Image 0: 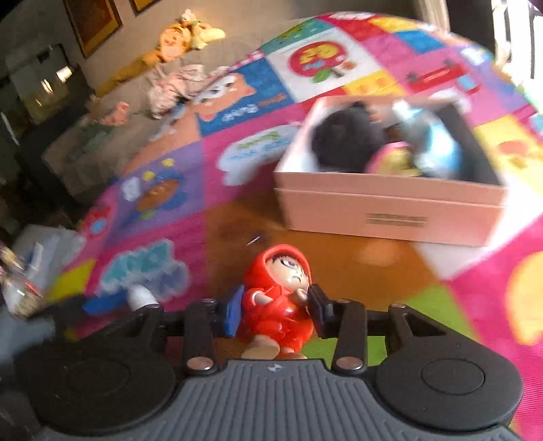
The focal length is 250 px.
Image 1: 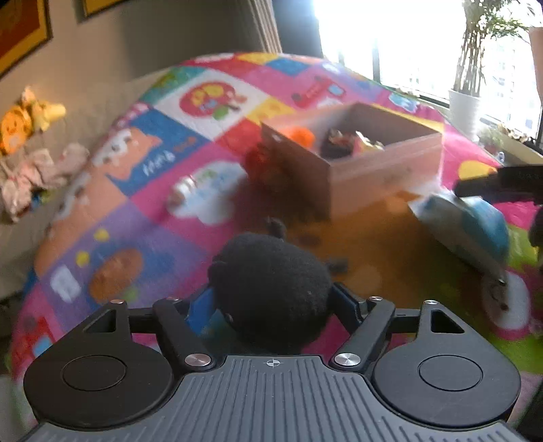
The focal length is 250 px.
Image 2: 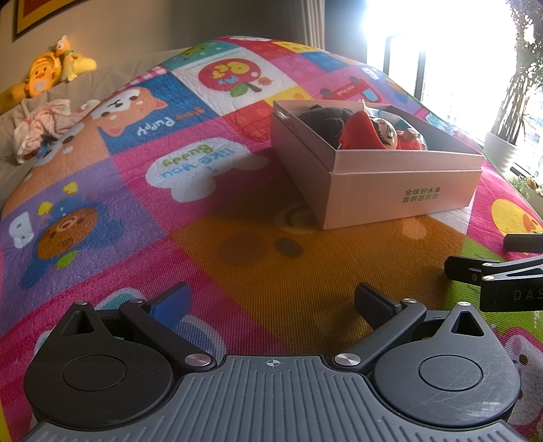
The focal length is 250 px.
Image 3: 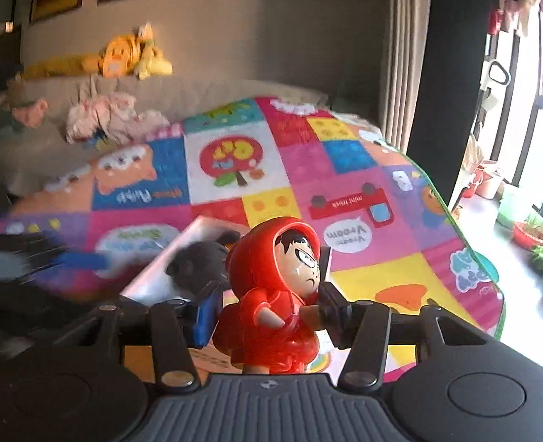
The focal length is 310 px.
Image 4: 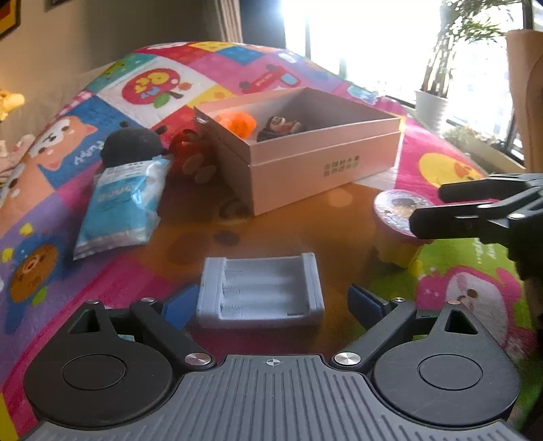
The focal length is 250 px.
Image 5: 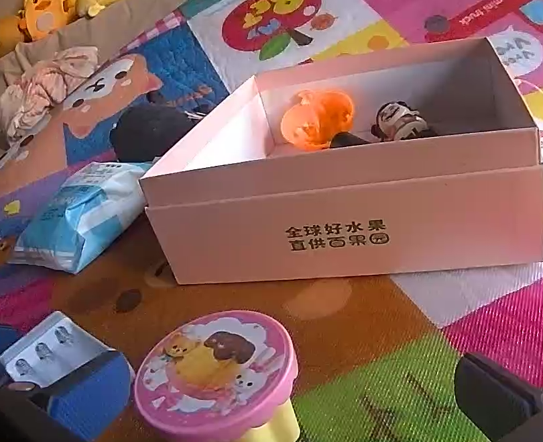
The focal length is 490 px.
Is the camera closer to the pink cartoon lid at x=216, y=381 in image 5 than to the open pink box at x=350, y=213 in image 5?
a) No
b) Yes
b) Yes
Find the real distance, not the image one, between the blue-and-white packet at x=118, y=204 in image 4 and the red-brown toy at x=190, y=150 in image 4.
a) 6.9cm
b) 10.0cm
b) 10.0cm
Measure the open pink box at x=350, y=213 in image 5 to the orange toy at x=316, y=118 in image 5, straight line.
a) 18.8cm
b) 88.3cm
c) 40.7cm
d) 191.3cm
a) 18.8cm
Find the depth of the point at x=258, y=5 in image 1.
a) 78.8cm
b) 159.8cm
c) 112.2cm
a) 78.8cm
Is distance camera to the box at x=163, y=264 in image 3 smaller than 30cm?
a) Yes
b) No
b) No
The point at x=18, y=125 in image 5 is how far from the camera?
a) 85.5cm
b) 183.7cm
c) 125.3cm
c) 125.3cm
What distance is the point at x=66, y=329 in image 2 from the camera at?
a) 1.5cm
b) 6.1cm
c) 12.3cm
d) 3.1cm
b) 6.1cm
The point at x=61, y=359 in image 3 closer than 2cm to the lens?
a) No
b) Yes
a) No
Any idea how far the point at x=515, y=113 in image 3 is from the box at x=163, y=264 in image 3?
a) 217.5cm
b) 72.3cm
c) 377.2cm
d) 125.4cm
c) 377.2cm
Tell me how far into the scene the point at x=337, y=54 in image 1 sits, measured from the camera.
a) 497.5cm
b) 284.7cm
b) 284.7cm
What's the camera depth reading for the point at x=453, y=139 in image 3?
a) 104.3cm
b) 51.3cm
a) 104.3cm
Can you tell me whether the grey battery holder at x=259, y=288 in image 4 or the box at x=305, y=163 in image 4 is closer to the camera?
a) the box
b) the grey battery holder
b) the grey battery holder
